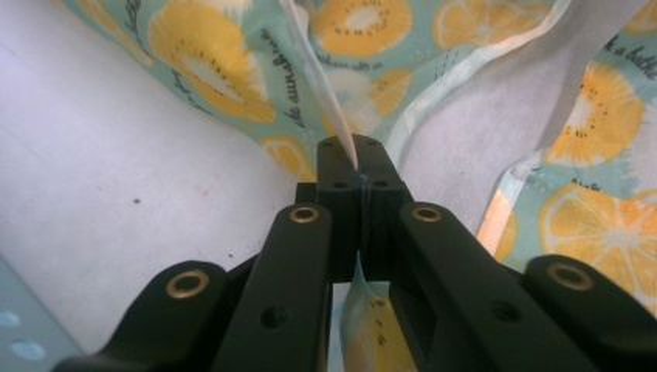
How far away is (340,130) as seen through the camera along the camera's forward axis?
0.352 ft

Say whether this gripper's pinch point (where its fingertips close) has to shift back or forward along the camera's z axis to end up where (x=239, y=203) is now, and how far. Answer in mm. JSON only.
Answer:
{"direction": "forward", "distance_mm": 30}

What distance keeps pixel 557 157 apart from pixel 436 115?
0.046 m

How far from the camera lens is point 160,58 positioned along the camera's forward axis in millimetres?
135

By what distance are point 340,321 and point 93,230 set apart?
112 millimetres

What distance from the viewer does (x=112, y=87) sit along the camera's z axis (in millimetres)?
166

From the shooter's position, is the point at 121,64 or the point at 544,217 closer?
the point at 544,217

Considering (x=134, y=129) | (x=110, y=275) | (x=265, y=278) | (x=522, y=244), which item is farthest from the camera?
(x=134, y=129)

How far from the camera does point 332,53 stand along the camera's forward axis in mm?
147

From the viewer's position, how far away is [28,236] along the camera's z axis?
14.0 centimetres

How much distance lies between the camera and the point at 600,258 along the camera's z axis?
10.6 cm

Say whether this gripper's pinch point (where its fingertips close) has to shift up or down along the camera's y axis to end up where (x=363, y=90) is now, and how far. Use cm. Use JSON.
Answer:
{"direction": "up", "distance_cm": 3.5}

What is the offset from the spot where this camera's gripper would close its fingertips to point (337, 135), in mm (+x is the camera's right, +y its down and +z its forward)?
(-2, -13, 11)

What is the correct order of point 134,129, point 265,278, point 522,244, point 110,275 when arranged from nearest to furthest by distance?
point 265,278
point 522,244
point 110,275
point 134,129

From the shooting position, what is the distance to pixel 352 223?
3.37 inches

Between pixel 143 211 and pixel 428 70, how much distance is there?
5.16 inches

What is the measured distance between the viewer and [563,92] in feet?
0.465

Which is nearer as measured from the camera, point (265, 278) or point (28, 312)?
point (265, 278)

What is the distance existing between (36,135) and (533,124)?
22.5 centimetres

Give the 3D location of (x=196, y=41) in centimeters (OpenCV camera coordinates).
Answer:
(-4.5, -5.0, 11.4)

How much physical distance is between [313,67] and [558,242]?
0.320 ft

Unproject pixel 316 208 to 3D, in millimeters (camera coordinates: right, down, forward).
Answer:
(-3, 5, 80)

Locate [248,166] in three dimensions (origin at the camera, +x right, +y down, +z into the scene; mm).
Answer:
(-34, -9, 143)

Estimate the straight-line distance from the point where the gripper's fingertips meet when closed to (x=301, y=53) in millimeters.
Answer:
42

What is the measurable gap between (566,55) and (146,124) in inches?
7.60

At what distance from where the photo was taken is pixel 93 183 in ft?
0.483

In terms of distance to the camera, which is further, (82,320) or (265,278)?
(82,320)
